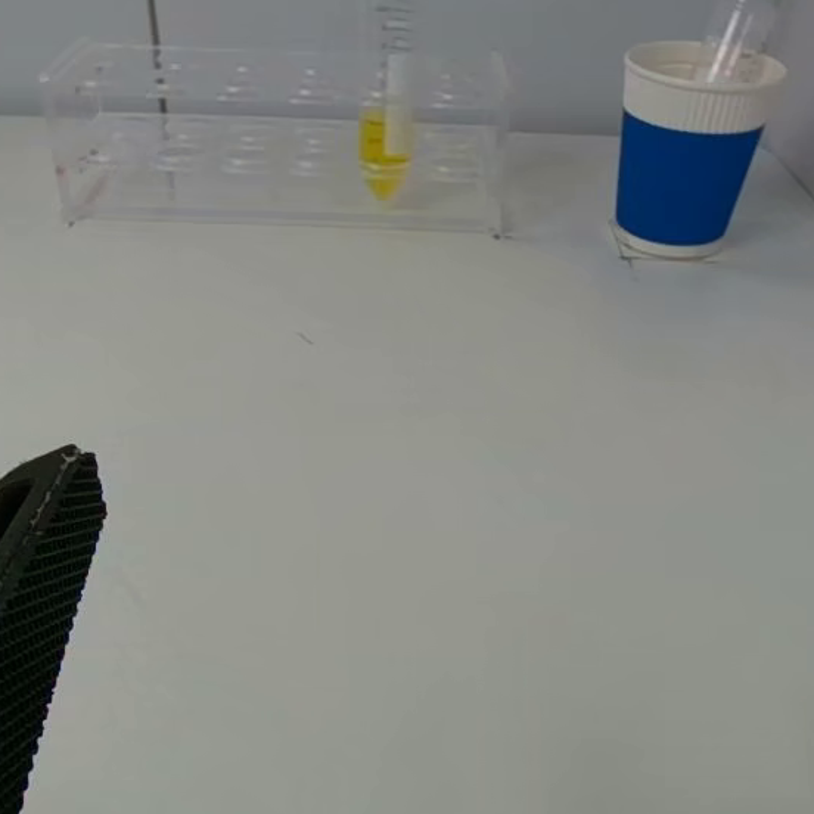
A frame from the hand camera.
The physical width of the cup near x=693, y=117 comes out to 6.3 centimeters.
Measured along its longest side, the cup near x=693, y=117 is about 11.0 centimeters.
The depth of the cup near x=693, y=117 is 45.0 centimeters.
